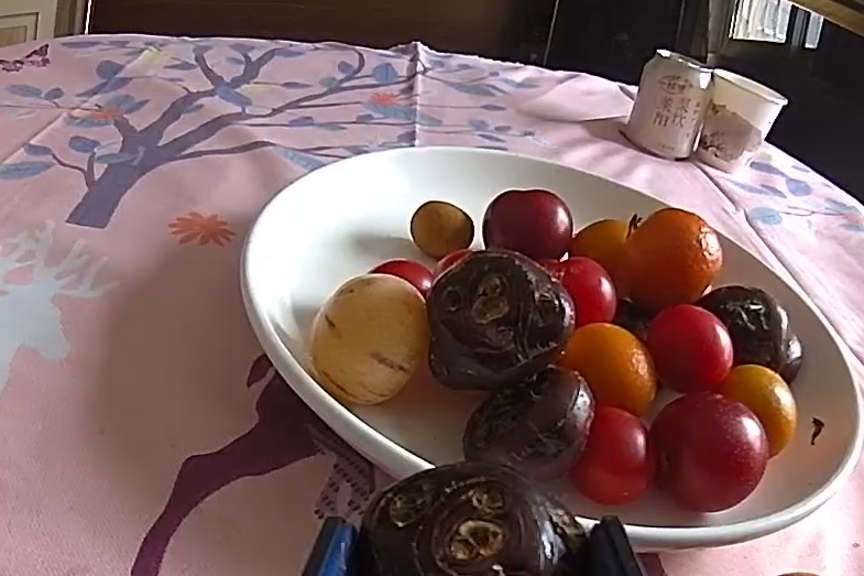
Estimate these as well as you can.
Suppose a tracker confused the two and placed the can at column 673, row 84 at the pale yellow fruit at column 372, row 333's location. In the image, is its error toward the right or left? left
In image coordinates where x increases rightward, what sign, negative or positive, does the horizontal displacement from the pale yellow fruit at column 372, row 333 to the can at column 673, row 84 have? positive
